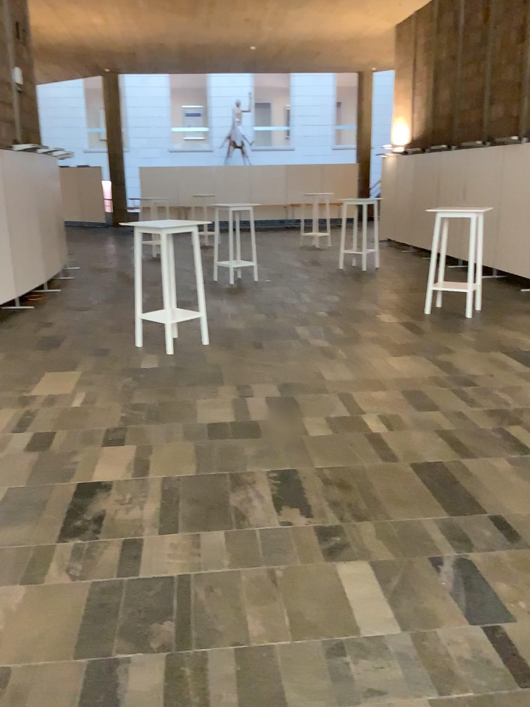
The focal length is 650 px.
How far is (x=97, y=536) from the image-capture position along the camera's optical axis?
2952 mm

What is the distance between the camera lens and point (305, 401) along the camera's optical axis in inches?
184

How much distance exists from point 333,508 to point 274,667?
1.10 m

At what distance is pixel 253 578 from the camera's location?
264 centimetres

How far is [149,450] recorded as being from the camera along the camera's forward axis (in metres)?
3.89

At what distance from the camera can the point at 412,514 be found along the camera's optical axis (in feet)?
10.2

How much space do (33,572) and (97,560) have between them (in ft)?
0.85

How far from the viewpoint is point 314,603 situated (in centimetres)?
249

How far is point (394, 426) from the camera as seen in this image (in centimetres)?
421

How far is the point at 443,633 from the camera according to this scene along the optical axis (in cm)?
232

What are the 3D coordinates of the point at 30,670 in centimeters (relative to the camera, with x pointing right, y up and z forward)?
(-78, -105, 216)

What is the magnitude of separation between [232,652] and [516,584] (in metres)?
1.16

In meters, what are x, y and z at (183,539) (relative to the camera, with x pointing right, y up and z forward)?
(-0.37, -0.84, 2.93)

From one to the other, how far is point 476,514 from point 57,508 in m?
2.03

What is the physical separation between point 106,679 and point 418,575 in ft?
4.15

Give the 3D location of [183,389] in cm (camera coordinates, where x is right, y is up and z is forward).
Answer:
(-62, -27, 493)

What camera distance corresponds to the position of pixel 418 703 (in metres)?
2.01
